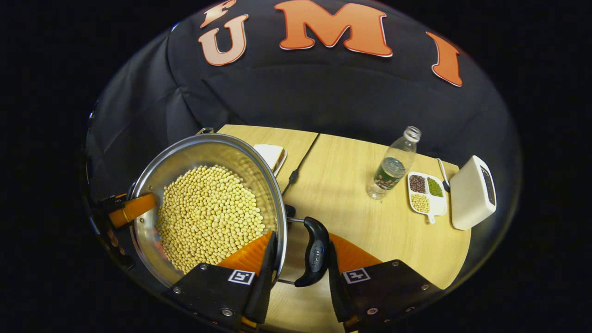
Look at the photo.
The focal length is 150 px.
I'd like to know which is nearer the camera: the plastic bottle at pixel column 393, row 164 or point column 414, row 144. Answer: point column 414, row 144
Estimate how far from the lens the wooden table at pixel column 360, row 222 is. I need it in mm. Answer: 340 mm
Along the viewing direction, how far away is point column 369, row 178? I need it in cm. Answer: 43.4 cm
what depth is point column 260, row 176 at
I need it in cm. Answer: 17.4 cm
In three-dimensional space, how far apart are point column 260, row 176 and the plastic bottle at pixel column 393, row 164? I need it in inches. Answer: 11.0 in
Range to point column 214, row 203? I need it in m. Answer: 0.199 m
